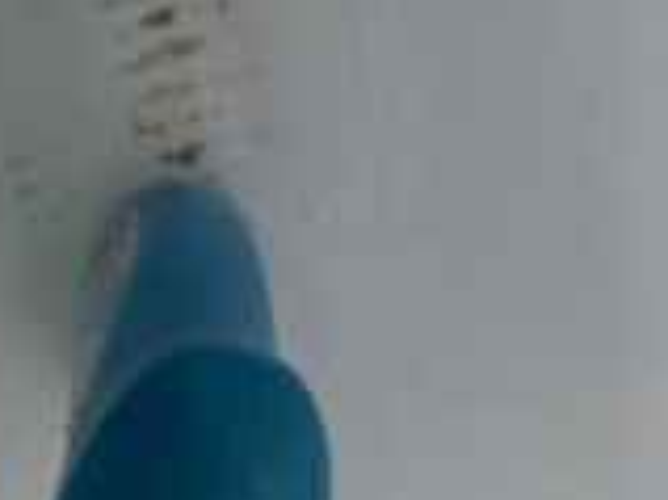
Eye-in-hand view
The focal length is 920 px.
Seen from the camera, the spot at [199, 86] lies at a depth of 29.8 centimetres.
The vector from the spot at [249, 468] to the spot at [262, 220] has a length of 16.4 centimetres.
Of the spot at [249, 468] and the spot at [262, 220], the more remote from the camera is the spot at [262, 220].
